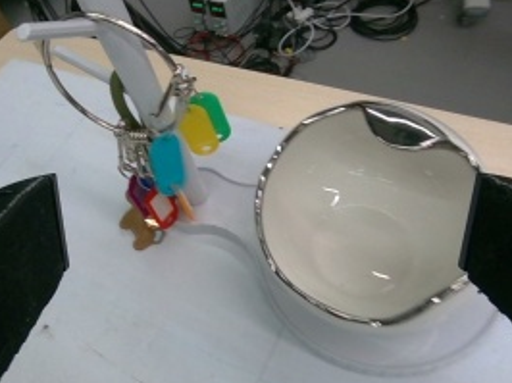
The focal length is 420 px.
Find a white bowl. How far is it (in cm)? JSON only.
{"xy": [368, 178], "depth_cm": 28.2}
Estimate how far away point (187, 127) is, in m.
0.282
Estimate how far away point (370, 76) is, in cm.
130.3
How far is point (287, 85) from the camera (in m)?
0.450
